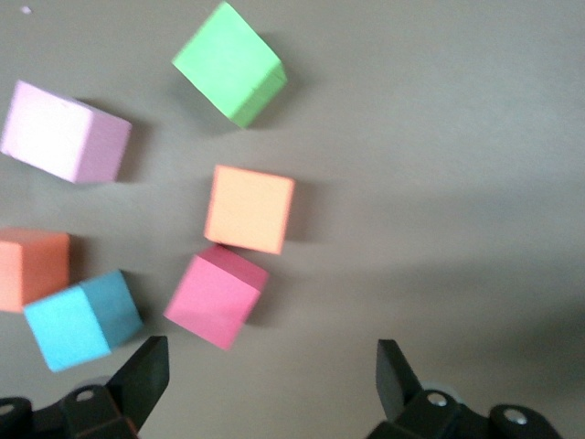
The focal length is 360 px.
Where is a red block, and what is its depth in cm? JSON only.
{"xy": [218, 294], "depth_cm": 29.0}
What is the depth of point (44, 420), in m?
0.101
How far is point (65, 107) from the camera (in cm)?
27.6
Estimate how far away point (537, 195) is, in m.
0.326
